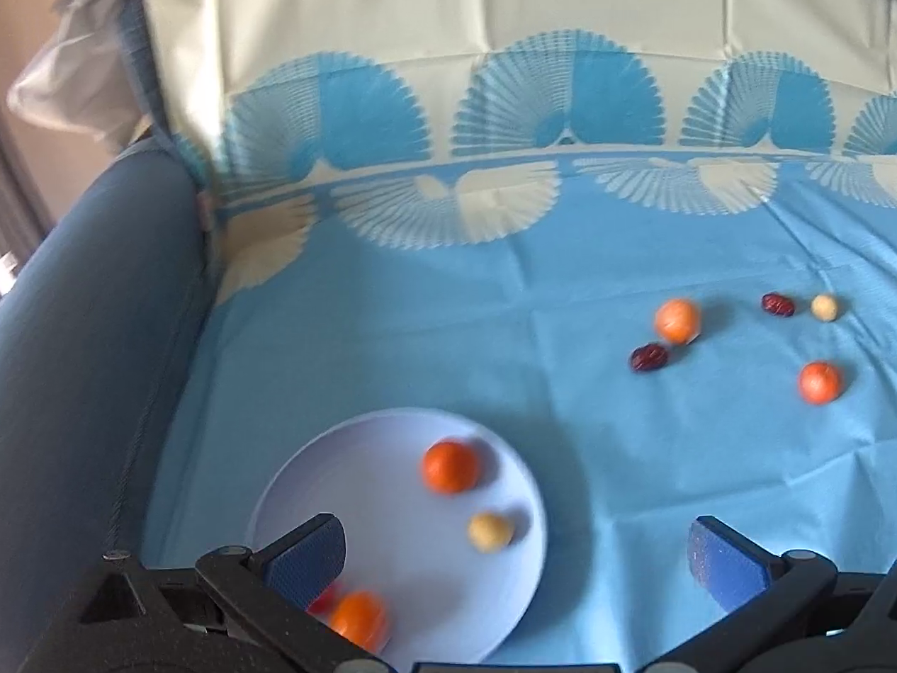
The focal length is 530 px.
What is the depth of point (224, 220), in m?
0.543
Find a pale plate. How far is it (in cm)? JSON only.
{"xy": [309, 487], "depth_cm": 34.6}
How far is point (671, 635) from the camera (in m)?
0.282
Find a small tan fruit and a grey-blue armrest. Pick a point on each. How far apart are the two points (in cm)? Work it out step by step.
Small tan fruit: pixel (491, 530), depth ≈ 31.6 cm
Grey-blue armrest: pixel (75, 317), depth ≈ 31.5 cm
Offset in the image plane ≈ 37.6 cm
Depth offset = 31.6 − 31.5 = 0.1 cm
Distance = √(offset in the image plane² + depth offset²) = √(37.6² + 0.1²) = 37.6 cm
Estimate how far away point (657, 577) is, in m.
0.305
